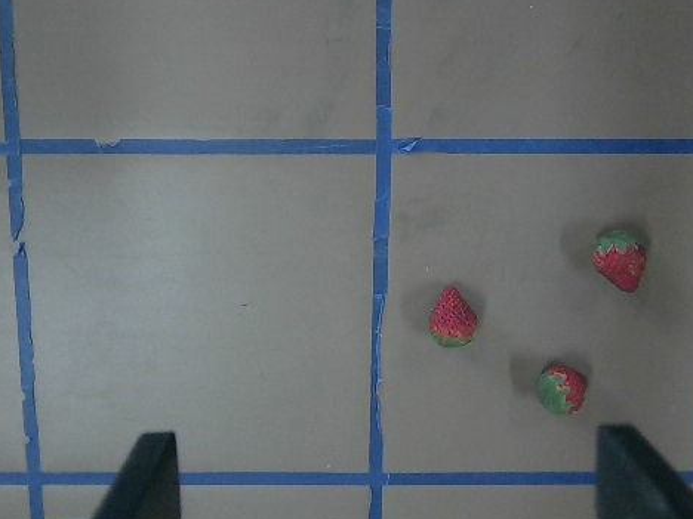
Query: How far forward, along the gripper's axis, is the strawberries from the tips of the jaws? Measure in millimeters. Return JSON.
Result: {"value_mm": 283}
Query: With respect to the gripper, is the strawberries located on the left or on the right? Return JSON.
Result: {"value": "right"}
